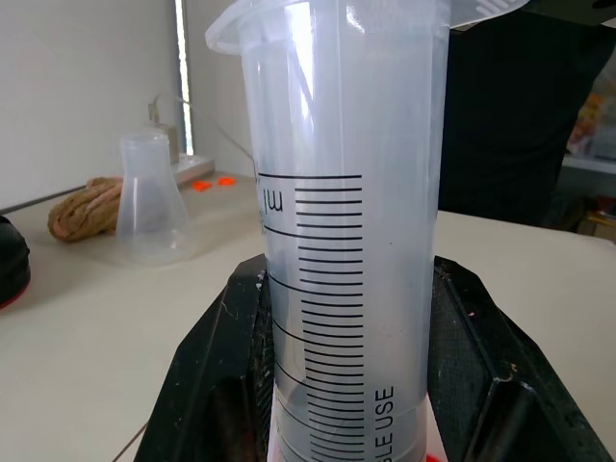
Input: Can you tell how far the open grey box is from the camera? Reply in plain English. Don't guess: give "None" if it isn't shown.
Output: None
Input: Depth estimate for the syringe located at (346, 242), please. Reply in plain English. Don't guess: give "None" if it isn't shown.
Output: From the lens, the syringe located at (346, 242) is about 6.8cm away.
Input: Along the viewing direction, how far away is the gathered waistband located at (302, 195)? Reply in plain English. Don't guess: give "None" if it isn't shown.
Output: None
Input: What's the camera depth reading for the frosted flask? Reply in plain English. Don't guess: give "None" if it isn't shown.
Output: The depth of the frosted flask is 39.8cm.
